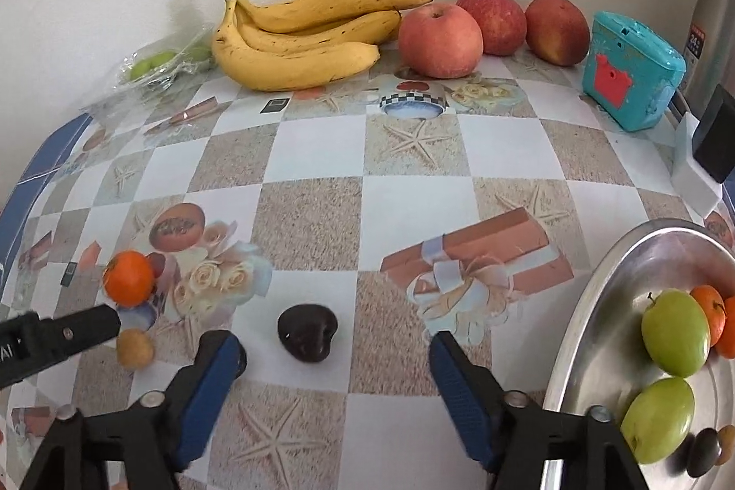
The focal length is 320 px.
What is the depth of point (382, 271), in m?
0.160
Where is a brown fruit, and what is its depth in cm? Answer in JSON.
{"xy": [135, 347], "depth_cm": 15.0}
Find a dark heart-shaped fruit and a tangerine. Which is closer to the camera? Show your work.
Dark heart-shaped fruit: pixel (308, 332), depth ≈ 13.4 cm
Tangerine: pixel (128, 279), depth ≈ 16.5 cm
Comparison: 13.4 < 16.5
Answer: dark heart-shaped fruit
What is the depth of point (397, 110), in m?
0.214
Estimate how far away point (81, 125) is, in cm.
40.3
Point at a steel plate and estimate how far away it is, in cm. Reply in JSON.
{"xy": [587, 311], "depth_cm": 9.7}
